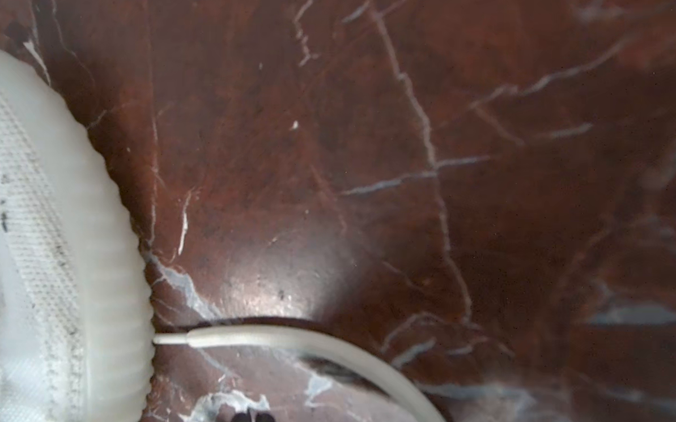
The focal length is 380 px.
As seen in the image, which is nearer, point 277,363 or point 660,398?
point 660,398

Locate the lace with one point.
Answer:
[389,381]

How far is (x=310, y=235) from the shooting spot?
0.098 m

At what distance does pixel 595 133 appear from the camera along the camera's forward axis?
3.01 inches

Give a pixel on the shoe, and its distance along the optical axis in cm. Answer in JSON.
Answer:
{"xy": [12, 222], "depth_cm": 9.0}

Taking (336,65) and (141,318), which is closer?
(336,65)

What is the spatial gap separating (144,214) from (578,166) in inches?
4.28

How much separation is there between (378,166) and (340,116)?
1.3cm

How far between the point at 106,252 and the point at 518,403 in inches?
4.27

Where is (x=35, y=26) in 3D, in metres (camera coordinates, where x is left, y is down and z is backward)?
(0.100, -0.058, -0.108)

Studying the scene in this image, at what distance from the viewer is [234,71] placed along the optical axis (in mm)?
92

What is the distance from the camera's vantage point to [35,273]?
0.306ft

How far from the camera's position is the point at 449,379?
3.78 inches

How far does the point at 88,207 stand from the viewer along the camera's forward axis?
9.7cm

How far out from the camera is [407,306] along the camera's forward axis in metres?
0.095

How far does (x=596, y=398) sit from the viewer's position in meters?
0.088

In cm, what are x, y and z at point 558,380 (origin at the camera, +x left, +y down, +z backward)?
(-4.2, 3.2, -8.9)

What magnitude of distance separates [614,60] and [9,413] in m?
0.177
